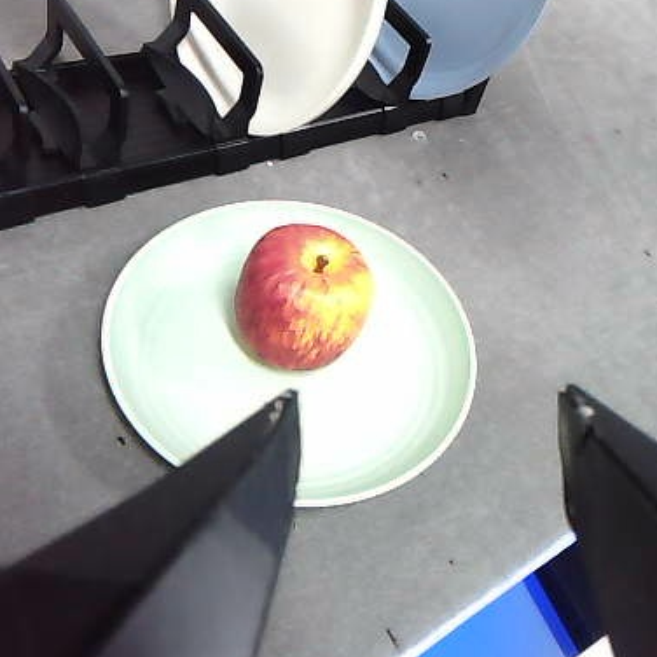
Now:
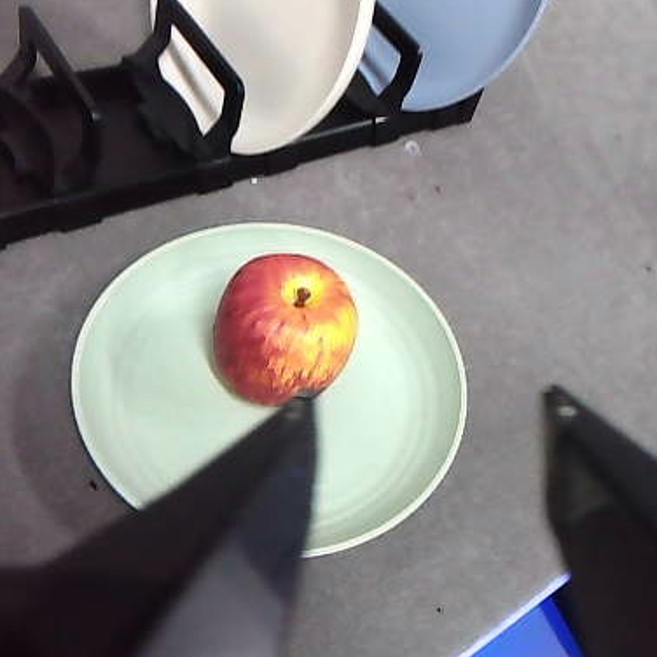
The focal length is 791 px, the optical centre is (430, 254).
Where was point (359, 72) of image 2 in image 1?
[369, 63]
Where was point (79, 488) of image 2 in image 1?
[108, 443]
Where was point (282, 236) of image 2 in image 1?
[298, 212]
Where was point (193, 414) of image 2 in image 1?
[215, 377]
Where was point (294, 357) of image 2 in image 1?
[314, 319]
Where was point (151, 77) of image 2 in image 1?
[169, 64]
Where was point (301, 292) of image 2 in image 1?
[320, 259]
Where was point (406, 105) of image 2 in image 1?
[414, 94]
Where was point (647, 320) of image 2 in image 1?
[646, 301]
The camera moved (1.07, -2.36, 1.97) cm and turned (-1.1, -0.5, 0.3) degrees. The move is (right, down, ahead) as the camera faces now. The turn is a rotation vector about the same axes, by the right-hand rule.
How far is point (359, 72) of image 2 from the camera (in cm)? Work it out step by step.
Same point in image 1: (369, 63)
Lens distortion: small
With the camera's turn undone = (369, 63) rotated by (1.1, 0.5, -0.3) degrees = (375, 47)
Disparity in y = 47 - 72 = -25 px
Pixels from centre = 47 - 254 = -207 px
Depth = (focal length · move down - pixels from centre · move ahead) / disparity = (791 · (-2.36) - (-207) · 1.97) / (-25) = (-1866.76 - (-407.79)) / (-25) = -1458.97 / (-25) = 58.4 cm
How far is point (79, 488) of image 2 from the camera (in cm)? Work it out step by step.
Same point in image 1: (108, 443)
Lens distortion: small
With the camera's turn undone = (108, 443) rotated by (1.1, 0.5, -0.3) degrees = (118, 428)
Disparity in y = 428 - 488 = -60 px
Pixels from centre = 428 - 254 = 174 px
Depth = (focal length · move down - pixels from centre · move ahead) / disparity = (791 · (-2.36) - 174 · 1.97) / (-60) = (-1866.76 - 342.78) / (-60) = -2209.54 / (-60) = 36.8 cm
